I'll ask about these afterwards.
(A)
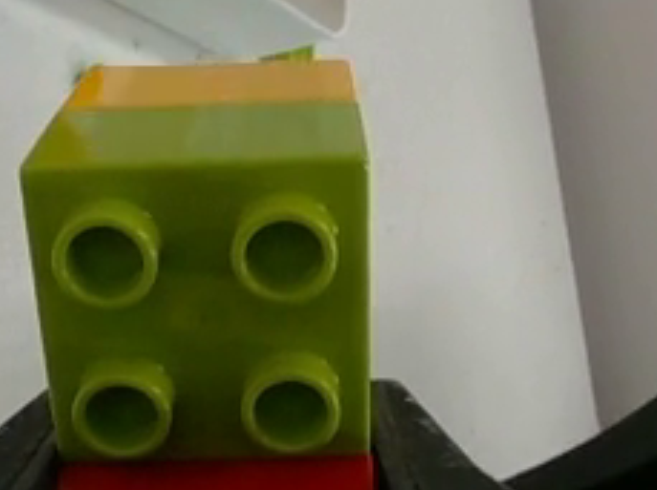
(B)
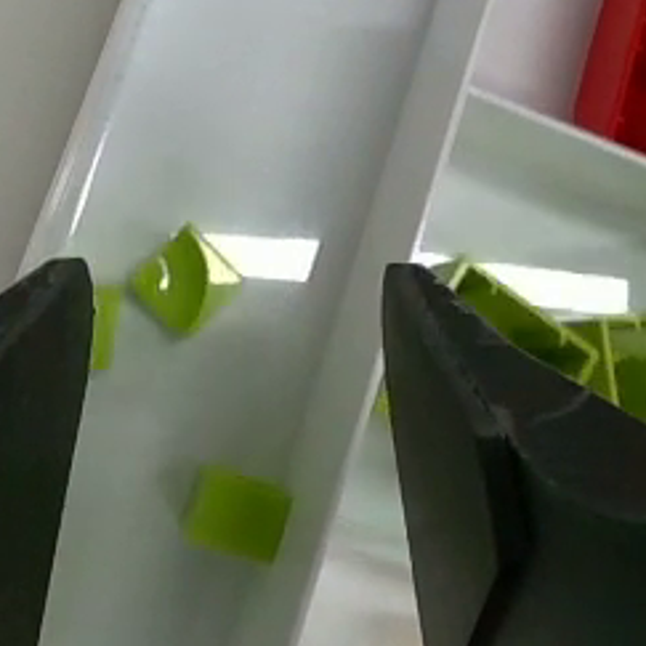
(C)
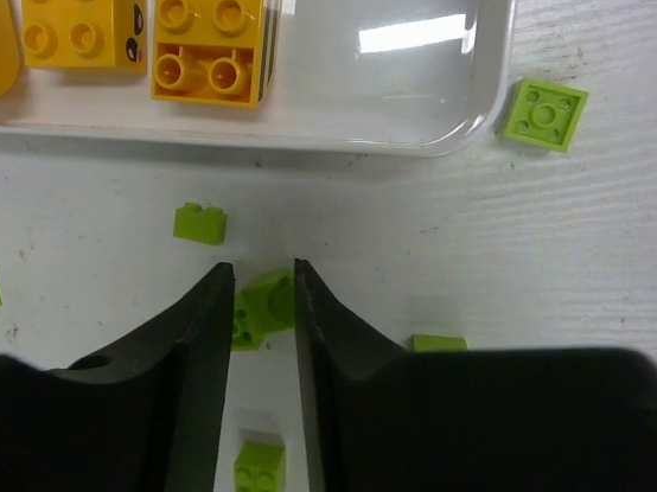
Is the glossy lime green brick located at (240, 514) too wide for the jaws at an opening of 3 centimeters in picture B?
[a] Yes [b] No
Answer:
[b]
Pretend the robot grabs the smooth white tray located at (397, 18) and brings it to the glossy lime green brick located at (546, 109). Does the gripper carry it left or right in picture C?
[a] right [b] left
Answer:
[a]
